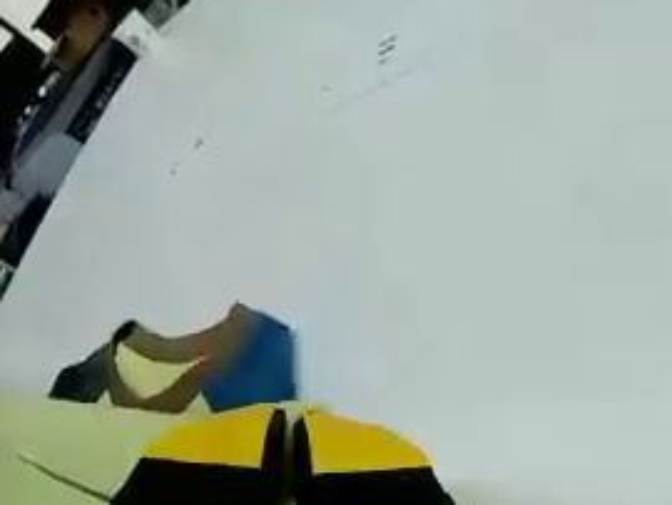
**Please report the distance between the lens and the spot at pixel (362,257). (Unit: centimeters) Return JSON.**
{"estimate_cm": 22.9}

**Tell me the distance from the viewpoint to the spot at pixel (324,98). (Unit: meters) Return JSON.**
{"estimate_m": 0.312}

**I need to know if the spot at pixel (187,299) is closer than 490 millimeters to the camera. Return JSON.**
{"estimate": true}

